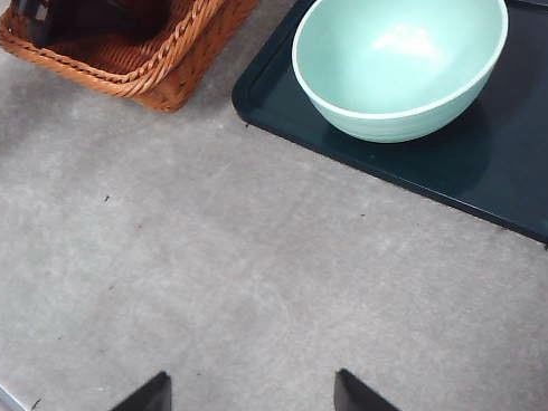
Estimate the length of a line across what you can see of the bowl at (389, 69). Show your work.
Physical span ≈ 10.7 cm
Edge pixels: (294, 71), (491, 71)
Span in pixels = 491 - 294 = 197 px
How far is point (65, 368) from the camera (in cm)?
34.3
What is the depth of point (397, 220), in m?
0.31
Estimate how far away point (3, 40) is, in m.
0.41
